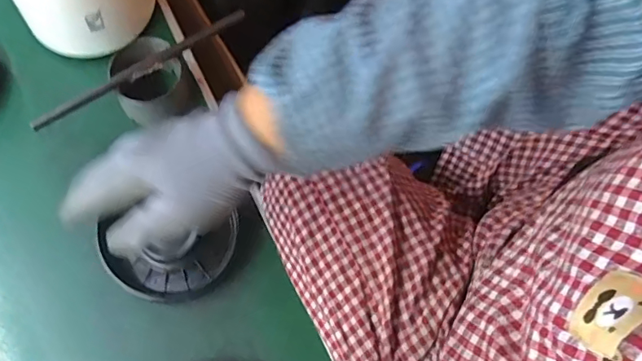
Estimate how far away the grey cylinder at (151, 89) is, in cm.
50.4
